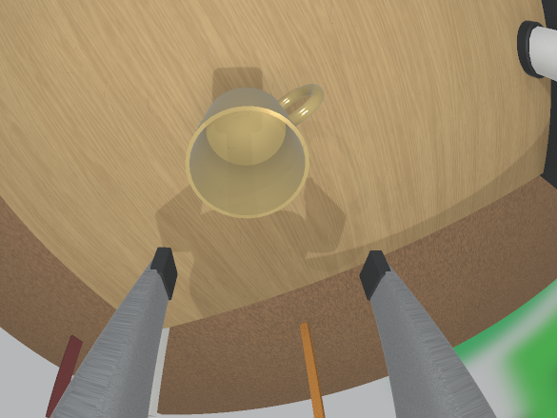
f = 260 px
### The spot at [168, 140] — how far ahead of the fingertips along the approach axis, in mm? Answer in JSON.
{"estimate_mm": 191}

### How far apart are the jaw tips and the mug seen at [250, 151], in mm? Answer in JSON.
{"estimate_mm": 192}

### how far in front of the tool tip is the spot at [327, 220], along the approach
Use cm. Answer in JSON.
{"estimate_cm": 19.6}

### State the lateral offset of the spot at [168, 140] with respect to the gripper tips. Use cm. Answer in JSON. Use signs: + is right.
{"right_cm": -10.1}

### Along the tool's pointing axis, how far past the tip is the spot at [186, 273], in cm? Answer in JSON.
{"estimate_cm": 18.7}

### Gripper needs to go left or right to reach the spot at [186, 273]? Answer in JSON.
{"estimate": "left"}

